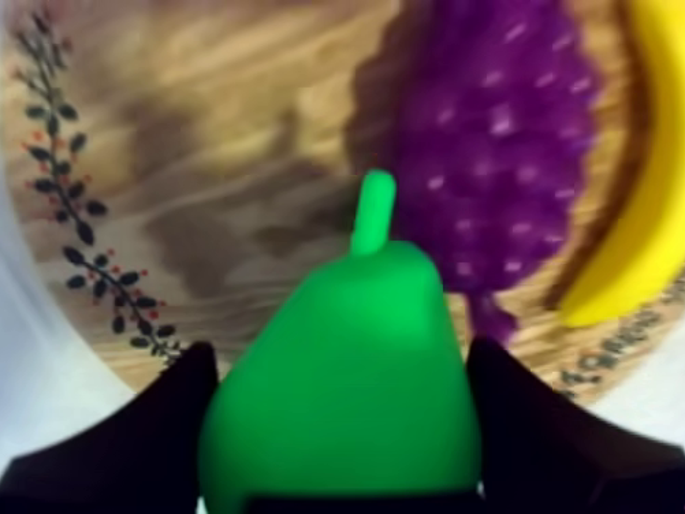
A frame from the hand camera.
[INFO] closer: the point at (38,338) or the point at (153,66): The point at (153,66).
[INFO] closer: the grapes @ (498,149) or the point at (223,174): The grapes @ (498,149).
